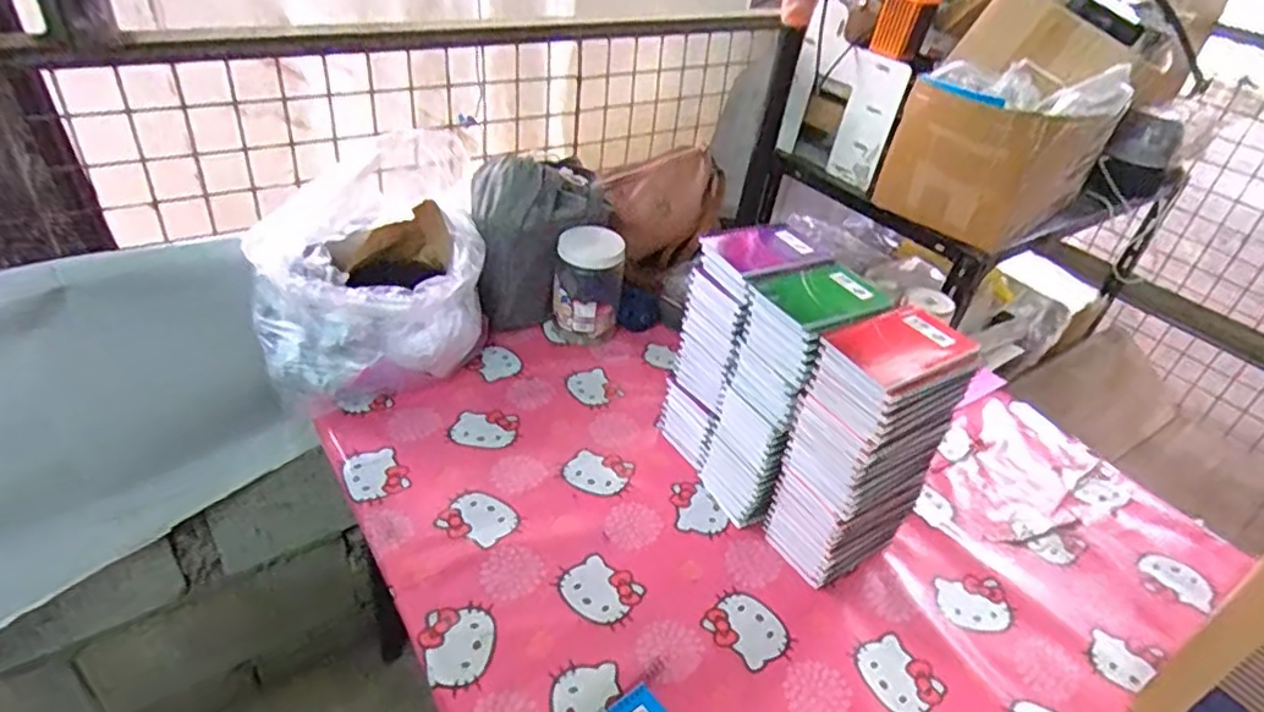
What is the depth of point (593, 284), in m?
1.039
